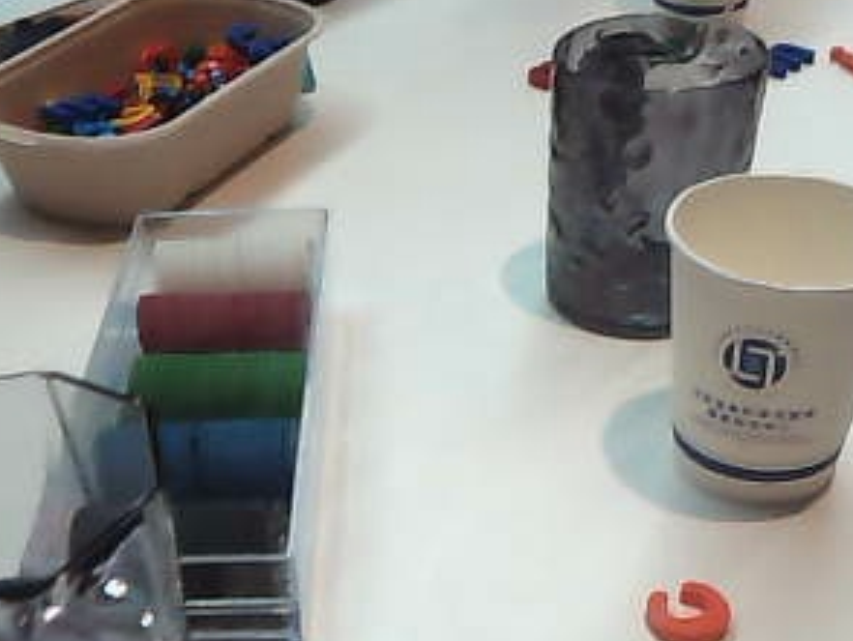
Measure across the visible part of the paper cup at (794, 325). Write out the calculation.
Actual size ~ 10.2 cm
Opposite edges: (794, 178), (794, 500)
Size in the image = 500 - 178 = 322 px
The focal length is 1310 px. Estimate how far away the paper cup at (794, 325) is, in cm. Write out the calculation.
Depth = focal length * actual size / size in the image = 1310 * 10.2 / 322 = 41.5 cm
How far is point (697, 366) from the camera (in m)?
0.403
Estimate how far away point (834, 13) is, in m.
0.772
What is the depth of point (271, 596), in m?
0.359
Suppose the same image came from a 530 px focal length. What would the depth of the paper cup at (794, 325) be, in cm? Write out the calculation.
Depth = focal length * actual size / size in the image = 530 * 10.2 / 322 = 16.8 cm
